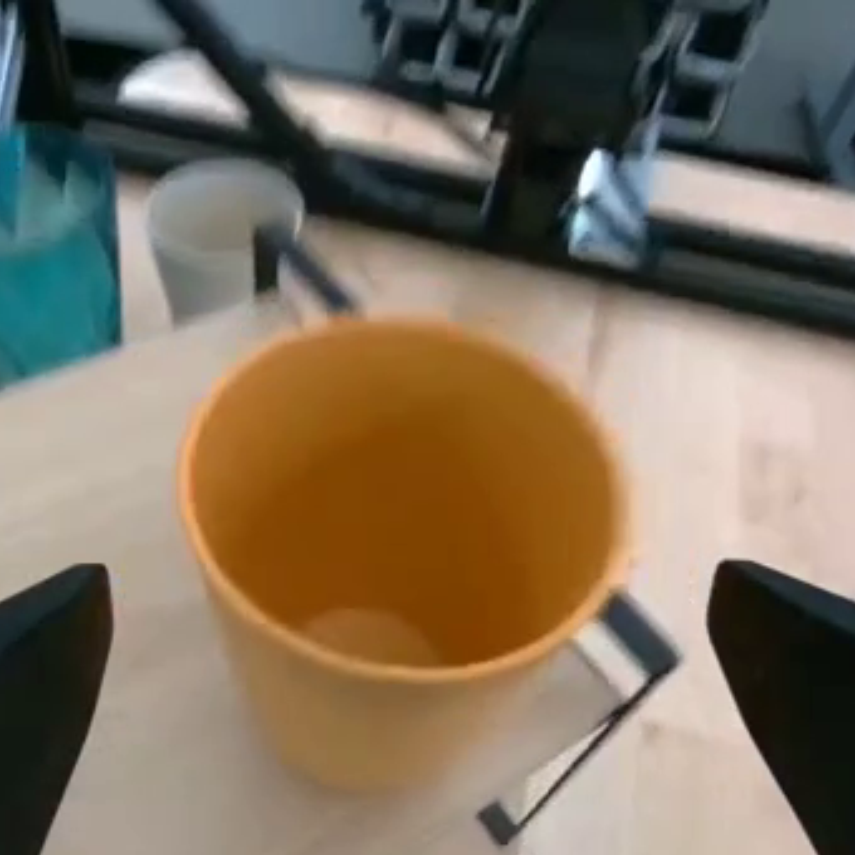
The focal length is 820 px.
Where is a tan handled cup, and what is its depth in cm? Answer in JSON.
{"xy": [403, 491], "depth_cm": 19.5}
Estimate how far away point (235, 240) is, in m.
0.453
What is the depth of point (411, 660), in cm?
22.7
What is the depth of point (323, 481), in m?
0.191
